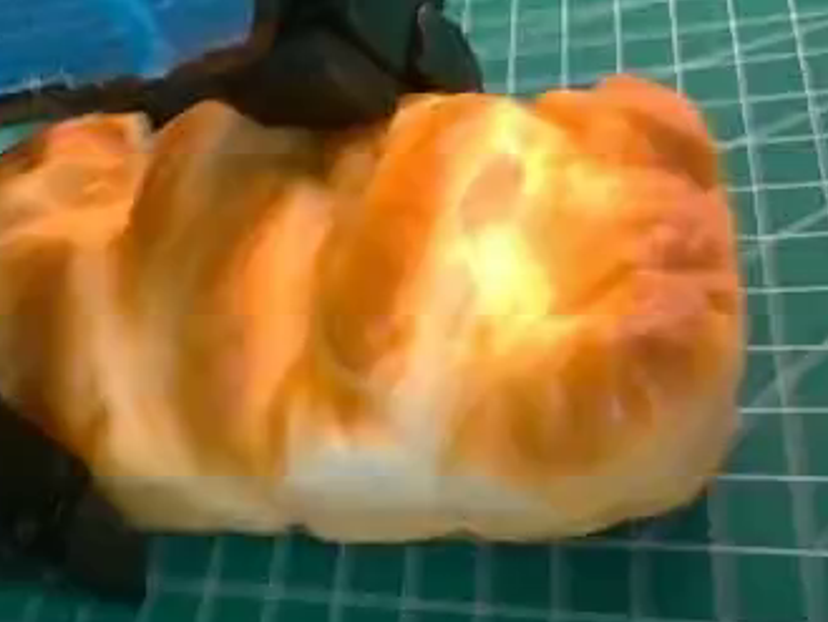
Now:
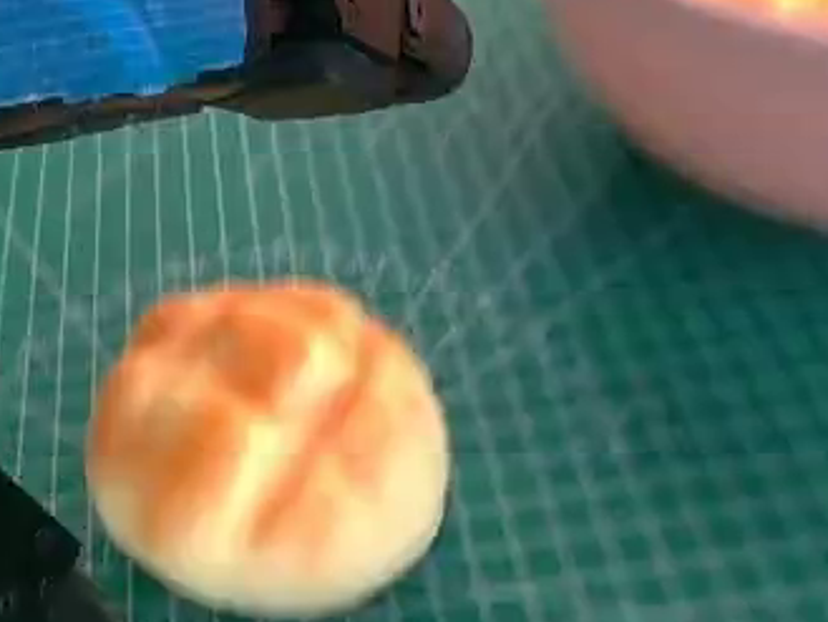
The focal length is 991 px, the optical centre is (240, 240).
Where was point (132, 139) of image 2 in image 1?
hidden
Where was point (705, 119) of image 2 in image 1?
out of view
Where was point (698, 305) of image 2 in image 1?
out of view
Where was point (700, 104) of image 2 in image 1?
out of view
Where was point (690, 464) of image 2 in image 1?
out of view
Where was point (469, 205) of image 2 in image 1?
out of view
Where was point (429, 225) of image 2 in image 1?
out of view
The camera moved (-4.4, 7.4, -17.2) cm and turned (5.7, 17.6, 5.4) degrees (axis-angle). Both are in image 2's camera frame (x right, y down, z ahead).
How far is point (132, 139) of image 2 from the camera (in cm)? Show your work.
Same point in image 1: hidden, so can't triangulate
Depth ≈ 33.8 cm
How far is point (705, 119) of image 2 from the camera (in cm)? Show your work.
Same point in image 1: out of view, so can't triangulate
Depth ≈ 21.5 cm
